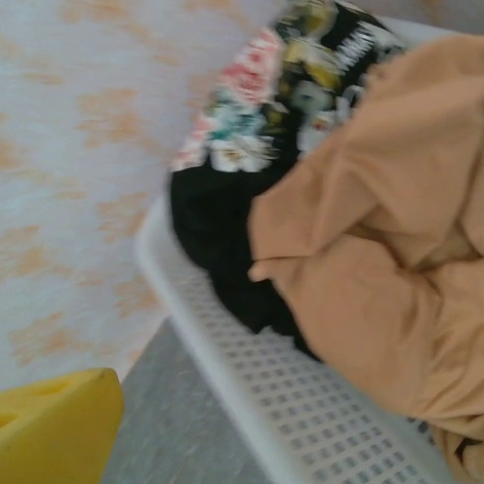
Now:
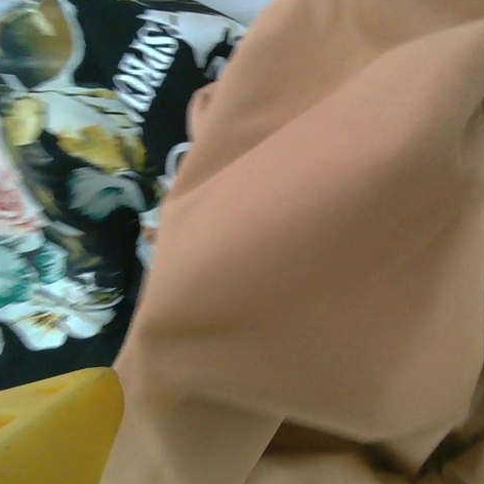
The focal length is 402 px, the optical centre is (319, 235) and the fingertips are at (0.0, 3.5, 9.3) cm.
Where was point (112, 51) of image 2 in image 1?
[341, 34]
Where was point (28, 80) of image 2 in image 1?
[301, 34]
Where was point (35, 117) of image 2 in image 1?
[299, 51]
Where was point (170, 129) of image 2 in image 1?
[355, 78]
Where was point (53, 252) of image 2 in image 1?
[258, 119]
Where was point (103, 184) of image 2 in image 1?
[305, 92]
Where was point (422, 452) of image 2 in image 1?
[414, 260]
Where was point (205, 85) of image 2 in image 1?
[375, 64]
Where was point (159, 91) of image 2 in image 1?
[360, 59]
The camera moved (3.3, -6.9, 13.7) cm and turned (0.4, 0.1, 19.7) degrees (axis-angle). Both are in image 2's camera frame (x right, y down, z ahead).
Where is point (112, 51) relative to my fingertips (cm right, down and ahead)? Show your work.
Match in image 1: (341, 34)
Lens distortion: small
Without the rotation = (341, 34) rotated by (-0.4, -0.1, -19.7) degrees = (272, 42)
Disparity in x = 272 − 112 = 160 px
Pixels from centre = 272 − 319 = -47 px
Depth = (focal length × move right − pixels from centre × move ahead) ÷ disparity = (402 × 3.3 − (-47) × 13.7) ÷ 160 = (1326.6 − (-643.9)) ÷ 160 = 1970.5 ÷ 160 = 12.3 cm
Right of the camera = (x − centre x) × depth ÷ focal length = (112 − 319) × 12.3 ÷ 402 = -6.3 cm
Down from the camera = (y − centre y) × depth ÷ focal length = (51 − 235) × 12.3 ÷ 402 = -5.6 cm
Offset = (right, down, depth) − fingertips = (-6.3, -5.6, 12.3) − (0.0, 3.5, 9.3) = (-6.3, -9.1, 3.0) cm
Is that point where the fingertips would close? no
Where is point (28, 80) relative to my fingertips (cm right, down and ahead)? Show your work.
Match in image 1: (301, 34)
Lens distortion: small
Without the rotation = (301, 34) rotated by (-0.4, -0.1, -19.7) degrees = (234, 55)
Disparity in x = 234 − 28 = 206 px
Pixels from centre = 234 − 319 = -85 px
Depth = (focal length × move right − pixels from centre × move ahead) ÷ disparity = (402 × 3.3 − (-85) × 13.7) ÷ 206 = (1326.6 − (-1164.5)) ÷ 206 = 2491.1 ÷ 206 = 12.1 cm
Right of the camera = (x − centre x) × depth ÷ focal length = (28 − 319) × 12.1 ÷ 402 = -8.8 cm
Down from the camera = (y − centre y) × depth ÷ focal length = (80 − 235) × 12.1 ÷ 402 = -4.7 cm
Offset = (right, down, depth) − fingertips = (-8.8, -4.7, 12.1) − (0.0, 3.5, 9.3) = (-8.8, -8.2, 2.8) cm
Is that point where the fingertips would close? no
